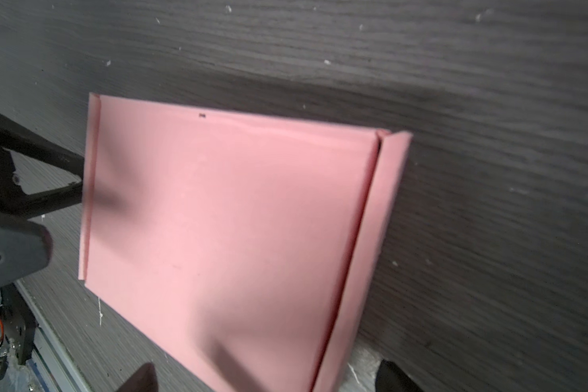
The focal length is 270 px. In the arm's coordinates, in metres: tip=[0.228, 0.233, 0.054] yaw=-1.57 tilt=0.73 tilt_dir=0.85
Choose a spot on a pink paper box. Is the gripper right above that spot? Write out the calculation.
Pink paper box: pixel (236, 209)
Where the gripper would land: (266, 375)
Error right in the picture ≈ -0.012 m
Error up in the picture ≈ 0.055 m
Picture right, in the arm's axes = (cos(yaw), sin(yaw)) = (cos(-1.57), sin(-1.57)) = (0.001, -1.000)
Picture up, in the arm's axes = (-sin(yaw), cos(yaw)) = (1.000, 0.001)
Move = error right × picture right + error up × picture up = -0.012 × (0.001, -1.000) + 0.055 × (1.000, 0.001) = (0.055, 0.012) m
New position = tip + move = (0.228, 0.233) + (0.055, 0.012) = (0.283, 0.245) m
Length of the move = √(0.055² + 0.012²) = 0.056 m
Lined up (within 0.02 m)? 0.056 ≥ 0.02, so no
